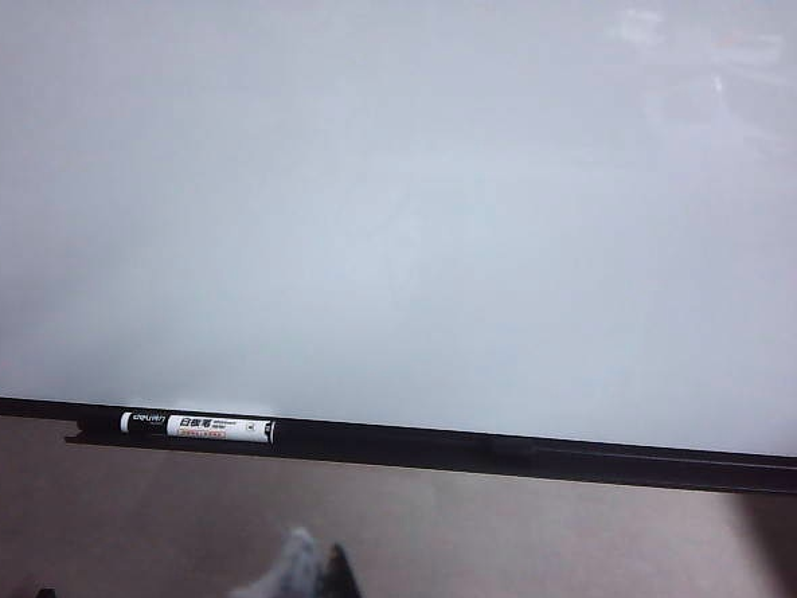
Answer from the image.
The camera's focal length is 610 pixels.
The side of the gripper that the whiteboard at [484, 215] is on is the right.
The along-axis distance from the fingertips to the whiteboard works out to 294 mm.
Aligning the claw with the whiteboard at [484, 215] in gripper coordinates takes 71 mm right and 43 mm down.
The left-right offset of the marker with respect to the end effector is 127 mm left.
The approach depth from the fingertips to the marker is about 283 mm.
